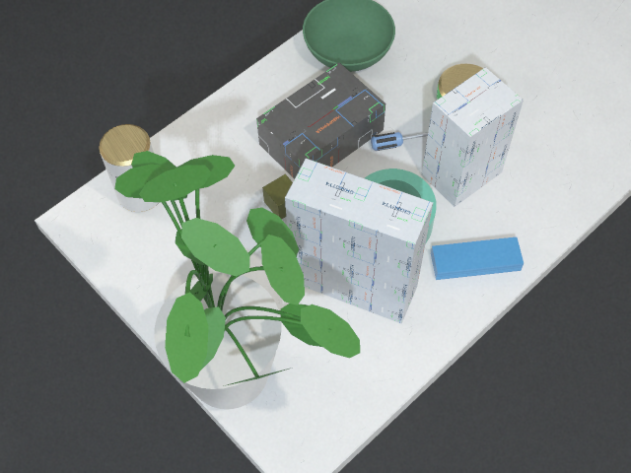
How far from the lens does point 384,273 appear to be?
1078mm

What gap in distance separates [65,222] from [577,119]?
75.1 centimetres

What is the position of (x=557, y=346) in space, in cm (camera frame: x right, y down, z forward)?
(49.6, 22.5, 186.1)

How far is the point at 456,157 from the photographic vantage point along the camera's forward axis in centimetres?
117.5

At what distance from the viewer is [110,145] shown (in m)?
1.173

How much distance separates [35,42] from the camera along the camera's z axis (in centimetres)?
228.6

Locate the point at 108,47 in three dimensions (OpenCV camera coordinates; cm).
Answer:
(-51.7, -47.3, 227.4)

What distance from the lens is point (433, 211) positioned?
3.948 feet

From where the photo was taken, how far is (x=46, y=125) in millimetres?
2157

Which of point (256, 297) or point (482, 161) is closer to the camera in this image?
point (256, 297)

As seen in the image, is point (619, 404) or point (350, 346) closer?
point (350, 346)

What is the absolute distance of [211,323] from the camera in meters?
0.900

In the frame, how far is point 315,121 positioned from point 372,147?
0.099 m

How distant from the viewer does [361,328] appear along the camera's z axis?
117.3cm

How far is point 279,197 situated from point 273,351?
10.93 inches

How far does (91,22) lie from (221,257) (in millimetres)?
1677

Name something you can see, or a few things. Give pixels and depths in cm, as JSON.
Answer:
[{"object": "bowl", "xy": [349, 33], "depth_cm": 141.7}, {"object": "block", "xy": [476, 258], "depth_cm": 119.7}]

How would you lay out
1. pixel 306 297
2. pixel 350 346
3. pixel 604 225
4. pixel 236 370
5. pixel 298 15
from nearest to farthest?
pixel 350 346 < pixel 236 370 < pixel 306 297 < pixel 604 225 < pixel 298 15
